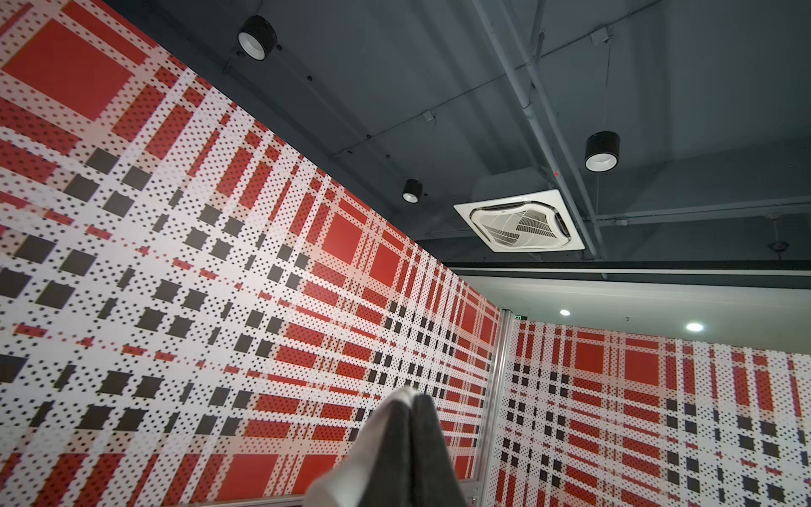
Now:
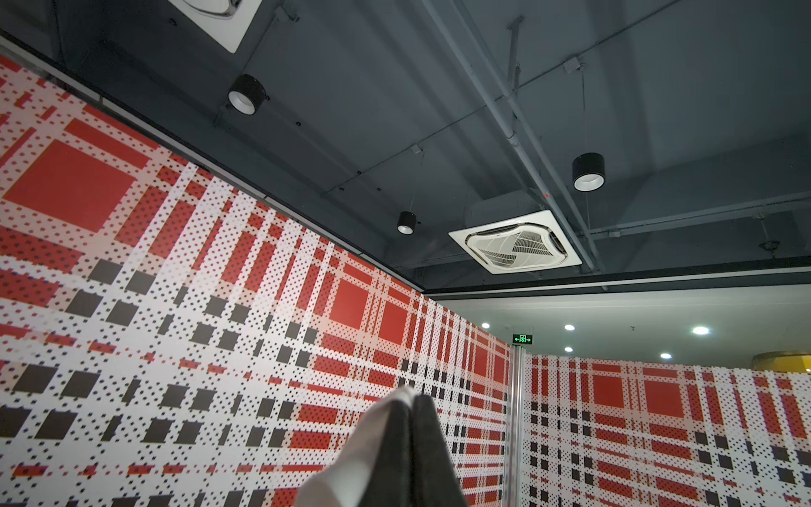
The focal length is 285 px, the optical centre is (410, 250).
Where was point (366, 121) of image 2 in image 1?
[380, 81]
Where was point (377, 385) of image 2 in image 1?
[365, 320]
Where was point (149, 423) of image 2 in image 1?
[143, 310]
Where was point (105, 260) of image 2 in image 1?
[102, 149]
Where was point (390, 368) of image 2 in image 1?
[379, 307]
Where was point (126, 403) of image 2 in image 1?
[121, 288]
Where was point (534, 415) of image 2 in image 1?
[515, 375]
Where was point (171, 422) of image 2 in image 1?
[164, 314]
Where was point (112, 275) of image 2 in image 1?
[109, 166]
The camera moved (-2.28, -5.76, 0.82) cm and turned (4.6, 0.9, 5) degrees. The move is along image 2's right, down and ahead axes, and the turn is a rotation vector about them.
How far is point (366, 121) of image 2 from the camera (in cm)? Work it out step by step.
Same point in image 1: (380, 81)
Lens distortion: small, but non-square pixels can throw off triangulation
Depth ≈ 281.8 cm
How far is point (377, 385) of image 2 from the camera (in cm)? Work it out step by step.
Same point in image 1: (365, 320)
Lens distortion: small, but non-square pixels can throw off triangulation
Depth ≈ 54.0 cm
